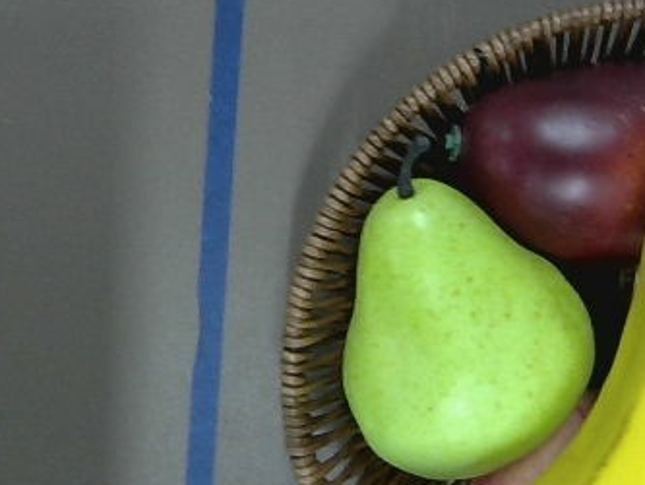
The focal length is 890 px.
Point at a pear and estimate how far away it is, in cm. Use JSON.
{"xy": [469, 332], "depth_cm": 24.4}
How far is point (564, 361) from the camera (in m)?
0.249
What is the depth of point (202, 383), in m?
0.321
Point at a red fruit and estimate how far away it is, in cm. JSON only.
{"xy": [556, 152], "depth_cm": 25.5}
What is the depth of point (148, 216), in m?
0.314
